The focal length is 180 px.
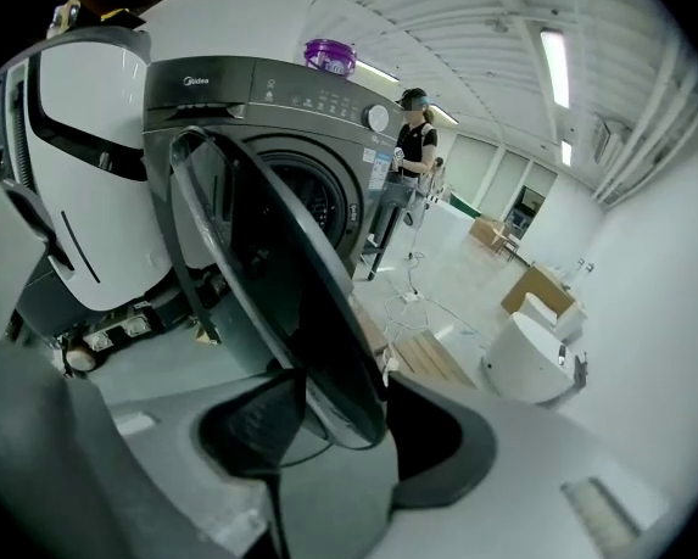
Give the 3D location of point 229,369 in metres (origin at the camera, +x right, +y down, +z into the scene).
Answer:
(-0.435, 0.330, 0.558)

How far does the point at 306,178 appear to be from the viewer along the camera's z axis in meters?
0.407

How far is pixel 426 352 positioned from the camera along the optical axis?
1.056 metres

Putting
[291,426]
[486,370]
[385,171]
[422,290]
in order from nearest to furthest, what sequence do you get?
[291,426], [385,171], [486,370], [422,290]

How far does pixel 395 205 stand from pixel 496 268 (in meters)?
2.934

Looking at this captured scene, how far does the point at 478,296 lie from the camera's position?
1922 millimetres

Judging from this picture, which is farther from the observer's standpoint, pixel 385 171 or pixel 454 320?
pixel 454 320

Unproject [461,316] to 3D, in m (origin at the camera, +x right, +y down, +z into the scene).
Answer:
(1.062, 0.345, 1.569)

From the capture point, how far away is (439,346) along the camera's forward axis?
112.2 cm

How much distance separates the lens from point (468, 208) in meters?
4.221

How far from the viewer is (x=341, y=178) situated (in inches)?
17.06

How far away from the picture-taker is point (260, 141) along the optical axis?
0.935 ft

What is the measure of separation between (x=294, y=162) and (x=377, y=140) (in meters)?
0.217

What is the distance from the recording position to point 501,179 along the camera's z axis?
151.05 inches

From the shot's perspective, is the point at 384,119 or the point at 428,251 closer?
the point at 384,119

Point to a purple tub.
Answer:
(329, 54)

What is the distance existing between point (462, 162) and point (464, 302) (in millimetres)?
5038

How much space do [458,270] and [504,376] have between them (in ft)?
5.264
